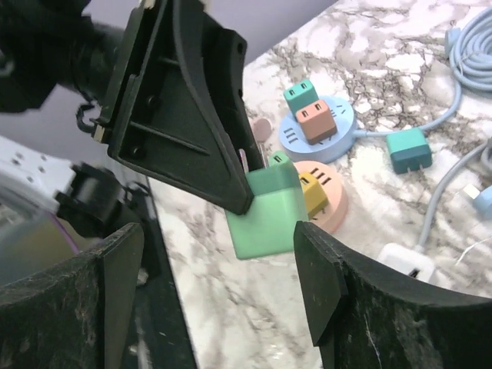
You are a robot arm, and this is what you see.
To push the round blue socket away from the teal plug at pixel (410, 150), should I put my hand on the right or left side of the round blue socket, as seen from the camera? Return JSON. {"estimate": "right"}
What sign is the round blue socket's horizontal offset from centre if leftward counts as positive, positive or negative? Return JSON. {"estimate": "negative"}
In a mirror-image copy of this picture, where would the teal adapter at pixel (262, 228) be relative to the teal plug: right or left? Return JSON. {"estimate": "right"}
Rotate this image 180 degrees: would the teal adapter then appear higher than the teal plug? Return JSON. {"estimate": "yes"}
